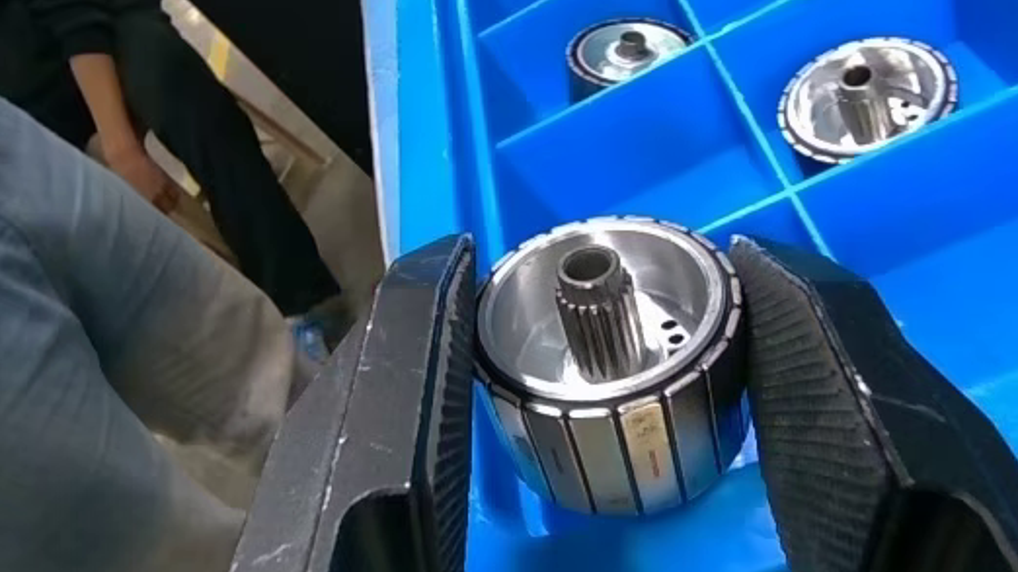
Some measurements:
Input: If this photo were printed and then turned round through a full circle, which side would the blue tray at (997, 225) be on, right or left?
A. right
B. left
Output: A
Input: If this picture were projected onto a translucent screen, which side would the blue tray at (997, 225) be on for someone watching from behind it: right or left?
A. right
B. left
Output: B
